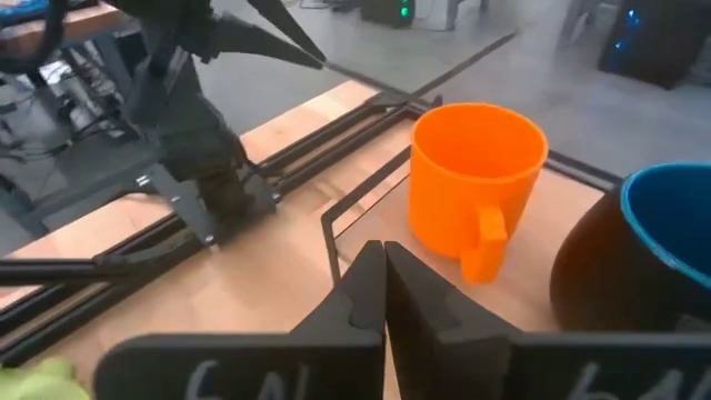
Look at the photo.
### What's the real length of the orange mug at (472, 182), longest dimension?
Around 114 millimetres.

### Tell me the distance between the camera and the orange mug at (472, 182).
Around 210 millimetres.

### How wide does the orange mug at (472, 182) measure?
Around 80 millimetres.

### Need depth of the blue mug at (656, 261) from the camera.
Around 147 millimetres.

